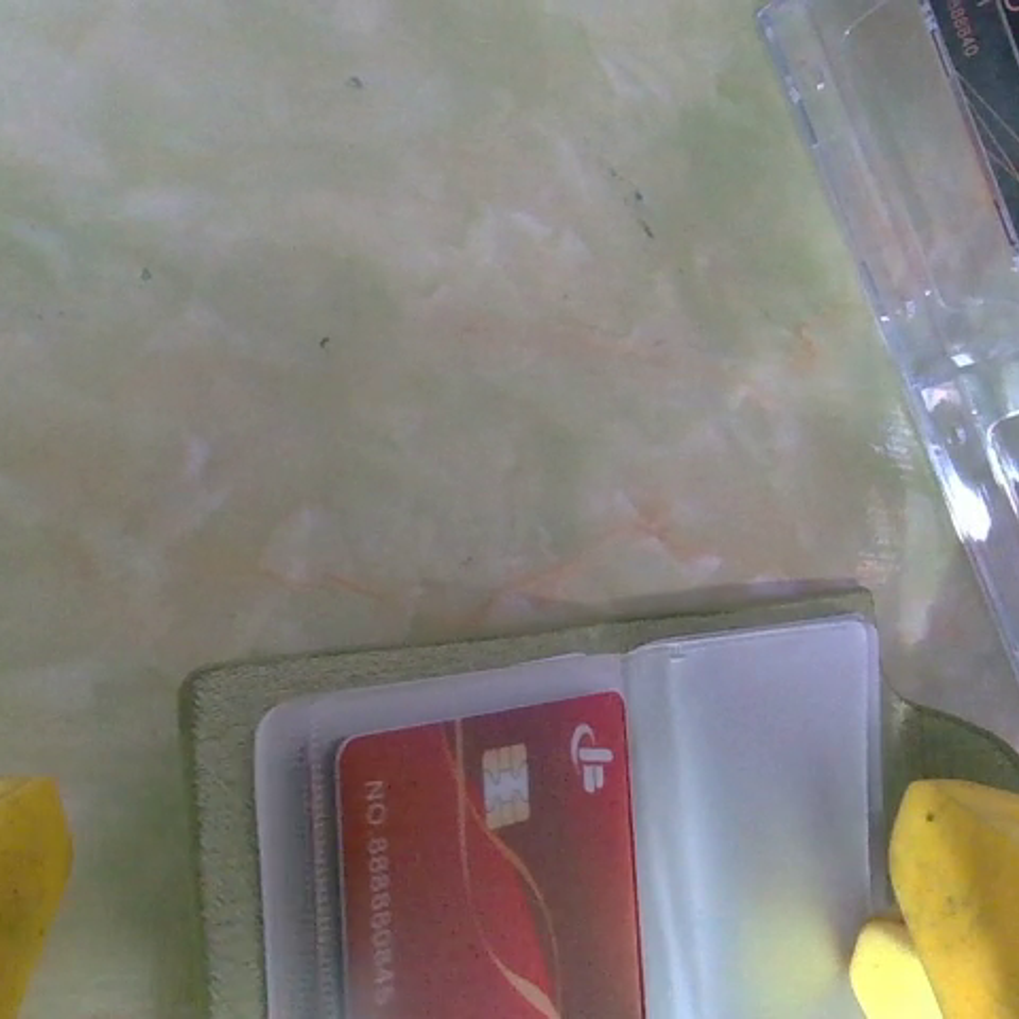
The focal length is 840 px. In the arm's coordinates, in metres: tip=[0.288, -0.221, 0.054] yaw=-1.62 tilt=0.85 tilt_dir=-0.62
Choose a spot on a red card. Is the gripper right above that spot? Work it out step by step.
Red card: at (489, 875)
Where the gripper would land: (396, 751)
Gap right in the picture ≈ 0.017 m
Gap up in the picture ≈ -0.019 m
Picture right, in the arm's axes = (cos(yaw), sin(yaw)) = (cos(-1.62), sin(-1.62)) = (-0.049, -0.999)
Picture up, in the arm's axes = (-sin(yaw), cos(yaw)) = (0.999, -0.049)
Move = gap right × picture right + gap up × picture up = 0.017 × (-0.049, -0.999) + (-0.019) × (0.999, -0.049) = (-0.020, -0.016) m
Goal = tip + move = (0.288, -0.221) + (-0.020, -0.016) = (0.268, -0.237) m
Length of the move = √((-0.020)² + (-0.016)²) = 0.026 m
Lined up (within 0.02 m)? 0.026 ≥ 0.02, so no
